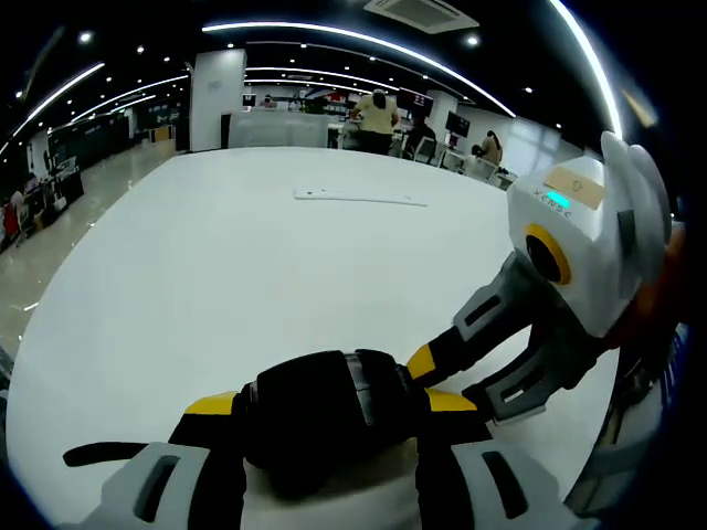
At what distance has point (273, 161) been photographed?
1.990 feet

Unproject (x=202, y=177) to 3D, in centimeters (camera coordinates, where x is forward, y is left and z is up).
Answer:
(46.7, 34.0, 25.7)

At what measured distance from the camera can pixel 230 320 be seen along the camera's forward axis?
0.189 m

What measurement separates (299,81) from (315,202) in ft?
22.253

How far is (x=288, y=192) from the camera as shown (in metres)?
0.424

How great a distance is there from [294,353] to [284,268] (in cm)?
10.7

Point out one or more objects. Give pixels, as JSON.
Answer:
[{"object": "casing lettering", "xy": [548, 200]}]

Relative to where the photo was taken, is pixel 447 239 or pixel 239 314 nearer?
pixel 239 314

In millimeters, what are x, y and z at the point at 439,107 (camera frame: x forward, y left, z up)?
(4860, -2822, 4930)

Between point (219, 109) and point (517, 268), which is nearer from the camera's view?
point (517, 268)

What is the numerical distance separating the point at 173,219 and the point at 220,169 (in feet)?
0.970

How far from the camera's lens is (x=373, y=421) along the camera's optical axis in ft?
0.236

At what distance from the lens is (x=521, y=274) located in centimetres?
11.7

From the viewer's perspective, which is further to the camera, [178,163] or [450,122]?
[450,122]

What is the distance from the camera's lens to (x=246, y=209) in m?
0.350

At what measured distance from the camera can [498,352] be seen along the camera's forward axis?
202mm

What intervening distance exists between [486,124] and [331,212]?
6922 millimetres

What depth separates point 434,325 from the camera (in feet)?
0.730
